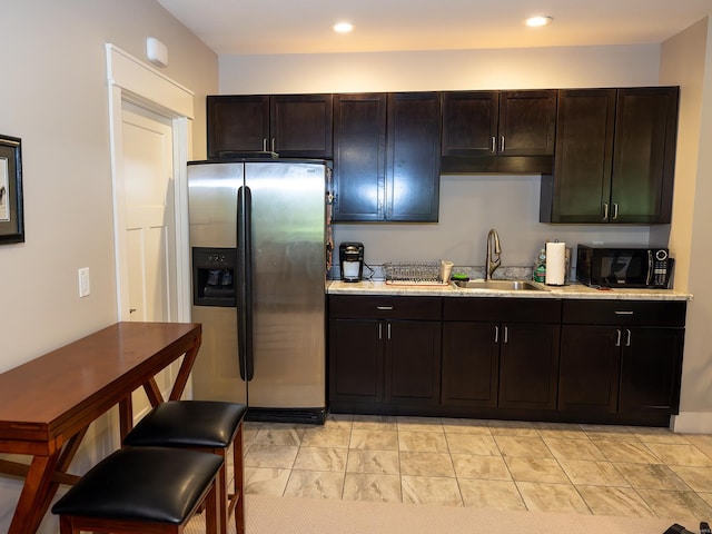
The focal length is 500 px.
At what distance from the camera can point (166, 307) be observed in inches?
129

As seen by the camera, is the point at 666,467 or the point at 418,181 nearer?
the point at 666,467

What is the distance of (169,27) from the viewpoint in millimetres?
3039

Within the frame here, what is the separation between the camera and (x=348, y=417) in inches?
140

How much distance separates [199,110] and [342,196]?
3.87 feet

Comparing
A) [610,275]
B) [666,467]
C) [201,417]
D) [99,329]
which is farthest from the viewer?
[610,275]

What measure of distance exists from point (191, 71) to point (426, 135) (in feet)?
5.50

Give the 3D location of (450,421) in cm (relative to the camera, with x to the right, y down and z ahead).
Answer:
(66, 109, 353)

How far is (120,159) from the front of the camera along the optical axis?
252 cm

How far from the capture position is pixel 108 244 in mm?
2439

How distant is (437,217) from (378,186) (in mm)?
487

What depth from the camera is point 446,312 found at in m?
3.44

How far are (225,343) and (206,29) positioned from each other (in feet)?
6.88

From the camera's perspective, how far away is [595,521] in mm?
2398

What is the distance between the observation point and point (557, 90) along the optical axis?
137 inches

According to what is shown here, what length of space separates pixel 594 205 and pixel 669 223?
52cm

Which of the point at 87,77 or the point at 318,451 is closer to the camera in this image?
the point at 87,77

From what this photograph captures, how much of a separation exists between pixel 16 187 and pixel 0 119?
0.24m

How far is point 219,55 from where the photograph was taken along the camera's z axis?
388 cm

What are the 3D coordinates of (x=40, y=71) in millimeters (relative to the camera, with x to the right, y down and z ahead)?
(-1228, -760, 1947)

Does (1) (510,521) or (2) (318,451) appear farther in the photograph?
(2) (318,451)

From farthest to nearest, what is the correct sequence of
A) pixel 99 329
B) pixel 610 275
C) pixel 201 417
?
pixel 610 275 → pixel 99 329 → pixel 201 417

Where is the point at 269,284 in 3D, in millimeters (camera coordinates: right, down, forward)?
(-570, 114, 3303)
